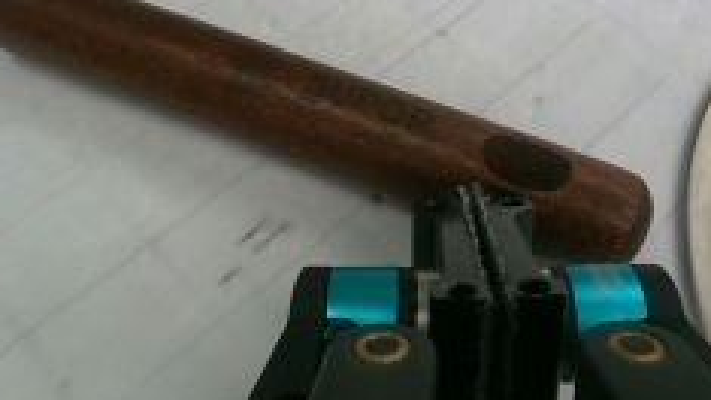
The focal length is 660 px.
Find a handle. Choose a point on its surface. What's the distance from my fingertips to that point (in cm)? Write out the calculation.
Where the fingertips would meet: pixel (450, 256), depth ≈ 11.2 cm
Handle: pixel (288, 101), depth ≈ 11.3 cm
Ahead = object depth - fingertip depth = 11.3 - 11.2 = 0.1 cm
Right of the fingertips ≈ -2.8 cm
Down from the fingertips ≈ -2.6 cm
Straight-line distance = √(ahead² + right² + down²) = √(0.1² + (-2.8)² + (-2.6)²) = 3.8 cm
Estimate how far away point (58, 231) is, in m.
0.115
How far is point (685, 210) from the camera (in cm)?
12.0
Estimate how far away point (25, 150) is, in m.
0.122
